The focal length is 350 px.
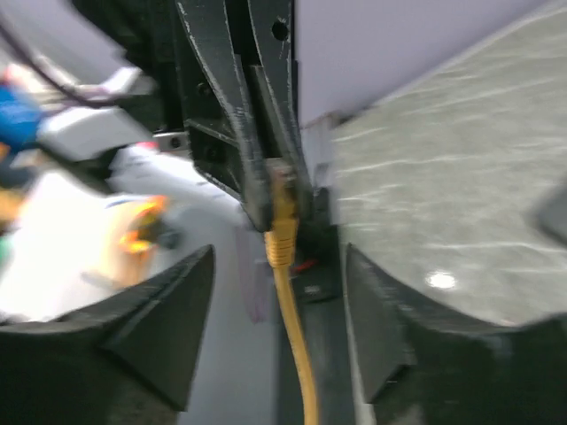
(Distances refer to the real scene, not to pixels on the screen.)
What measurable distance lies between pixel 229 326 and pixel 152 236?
0.365 meters

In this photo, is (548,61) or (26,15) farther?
(26,15)

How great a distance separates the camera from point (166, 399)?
0.309 feet

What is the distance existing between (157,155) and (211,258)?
1.210ft

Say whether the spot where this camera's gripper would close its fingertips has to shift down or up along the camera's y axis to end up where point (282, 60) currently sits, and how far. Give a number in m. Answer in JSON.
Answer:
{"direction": "up", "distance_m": 0.080}

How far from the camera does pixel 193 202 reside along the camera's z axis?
469mm

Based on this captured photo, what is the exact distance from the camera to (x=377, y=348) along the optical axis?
9.3 centimetres

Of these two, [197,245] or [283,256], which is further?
[197,245]

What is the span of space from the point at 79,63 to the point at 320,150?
1.712ft

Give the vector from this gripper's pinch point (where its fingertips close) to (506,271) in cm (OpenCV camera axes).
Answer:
(23.2, 4.5, 21.3)

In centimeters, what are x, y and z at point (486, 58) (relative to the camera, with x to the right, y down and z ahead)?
(29.7, -22.9, 52.1)

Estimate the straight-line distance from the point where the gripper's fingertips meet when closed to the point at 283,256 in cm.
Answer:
1.1

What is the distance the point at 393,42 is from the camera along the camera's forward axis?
59.2 centimetres

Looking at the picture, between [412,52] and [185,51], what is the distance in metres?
0.553

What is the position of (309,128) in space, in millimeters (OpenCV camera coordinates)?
(41, -172, 734)

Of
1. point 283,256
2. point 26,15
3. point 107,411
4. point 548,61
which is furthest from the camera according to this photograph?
point 26,15

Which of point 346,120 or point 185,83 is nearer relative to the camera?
point 185,83

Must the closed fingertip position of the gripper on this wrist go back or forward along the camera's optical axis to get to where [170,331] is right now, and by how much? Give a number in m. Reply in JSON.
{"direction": "back", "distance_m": 0.052}

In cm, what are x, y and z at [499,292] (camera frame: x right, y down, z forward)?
(21.6, 8.5, 35.7)

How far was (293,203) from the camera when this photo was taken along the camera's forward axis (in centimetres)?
12.5

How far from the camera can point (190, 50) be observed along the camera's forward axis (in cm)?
15.8

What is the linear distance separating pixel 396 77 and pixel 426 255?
0.369 meters

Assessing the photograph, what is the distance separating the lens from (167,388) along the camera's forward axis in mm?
96

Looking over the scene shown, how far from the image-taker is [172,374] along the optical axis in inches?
3.92

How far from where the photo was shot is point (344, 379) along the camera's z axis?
0.413 meters

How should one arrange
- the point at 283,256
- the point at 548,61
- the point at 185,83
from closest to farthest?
the point at 283,256, the point at 185,83, the point at 548,61

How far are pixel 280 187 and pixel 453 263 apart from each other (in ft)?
1.131
